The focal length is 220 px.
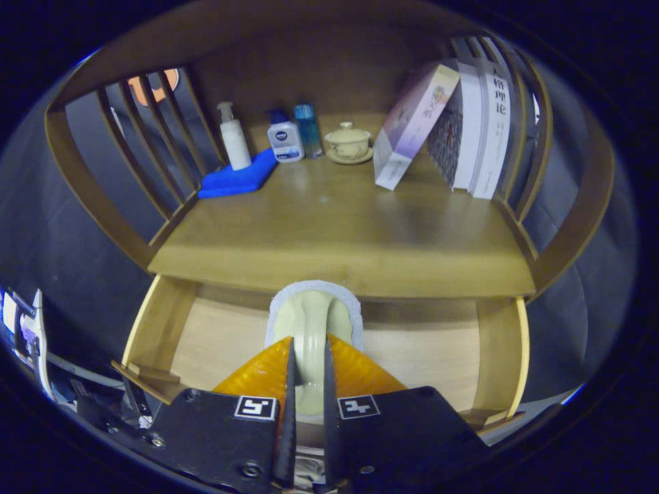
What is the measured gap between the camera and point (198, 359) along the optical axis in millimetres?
266

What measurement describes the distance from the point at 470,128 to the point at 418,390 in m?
0.32

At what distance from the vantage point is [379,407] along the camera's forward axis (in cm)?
5.6

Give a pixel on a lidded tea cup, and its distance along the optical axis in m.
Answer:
[348,143], 0.339 m

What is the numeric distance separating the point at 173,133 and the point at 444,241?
49.9 centimetres

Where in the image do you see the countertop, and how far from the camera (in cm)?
(340, 227), 27.3 cm

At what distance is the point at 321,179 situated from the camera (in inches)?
14.24

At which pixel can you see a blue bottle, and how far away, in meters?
[308, 128], 0.367 meters

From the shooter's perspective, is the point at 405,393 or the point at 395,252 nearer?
the point at 405,393

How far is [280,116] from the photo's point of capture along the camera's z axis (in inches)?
13.45

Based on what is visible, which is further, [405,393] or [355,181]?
[355,181]

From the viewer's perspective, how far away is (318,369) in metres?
0.11

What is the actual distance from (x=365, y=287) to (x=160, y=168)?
14.85 inches

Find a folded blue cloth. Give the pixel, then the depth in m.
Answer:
(237, 180), 0.362 m

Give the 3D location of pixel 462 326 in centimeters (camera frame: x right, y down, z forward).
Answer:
(20.2, 13.5, 26.5)

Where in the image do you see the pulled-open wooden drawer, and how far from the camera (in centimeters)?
(158, 330), 24.3 centimeters

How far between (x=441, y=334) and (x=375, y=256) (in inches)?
6.93

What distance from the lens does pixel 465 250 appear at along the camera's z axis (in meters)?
0.22

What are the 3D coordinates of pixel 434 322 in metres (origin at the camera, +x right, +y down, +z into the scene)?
(0.156, 0.124, 0.280)

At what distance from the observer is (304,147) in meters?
0.41

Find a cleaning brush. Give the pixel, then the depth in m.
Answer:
[312, 320], 0.142 m

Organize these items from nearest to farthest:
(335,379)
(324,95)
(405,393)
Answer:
(405,393)
(335,379)
(324,95)

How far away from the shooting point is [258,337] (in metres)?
0.29
